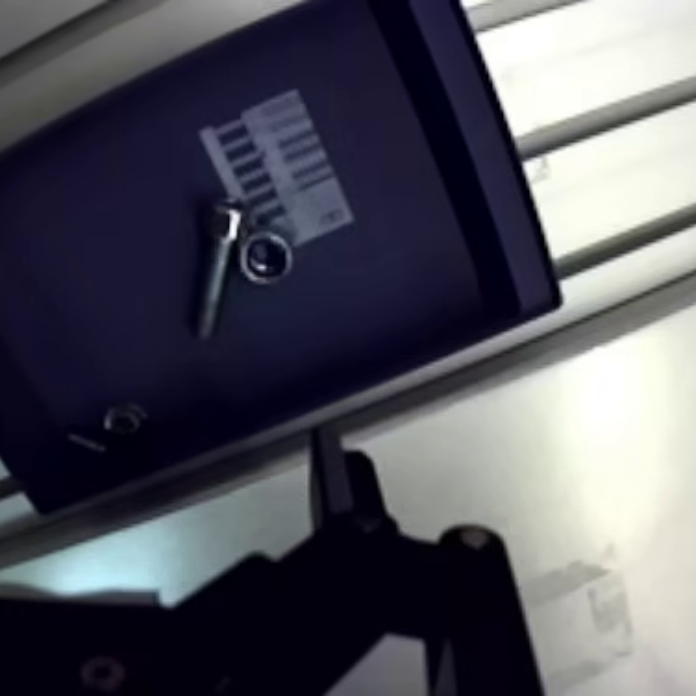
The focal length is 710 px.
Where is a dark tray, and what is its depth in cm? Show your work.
Pixel: (43, 261)
Endpoints: (144, 76), (291, 418)
Span in the image = √((291 − 144)² + (418 − 76)²) = 372 px
Physical span ≈ 13.0 cm
Depth = focal length × physical span ÷ span in the image = 710 × 13.0 ÷ 372 = 24.8 cm
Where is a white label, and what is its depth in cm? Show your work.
Pixel: (263, 149)
Endpoints: (247, 109), (306, 241)
Span in the image = √((306 − 247)² + (241 − 109)²) = 145 px
Physical span ≈ 5.0 cm
Depth = focal length × physical span ÷ span in the image = 710 × 5.0 ÷ 145 = 24.5 cm
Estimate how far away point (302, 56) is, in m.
0.22
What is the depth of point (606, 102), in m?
0.23
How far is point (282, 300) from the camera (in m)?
0.25
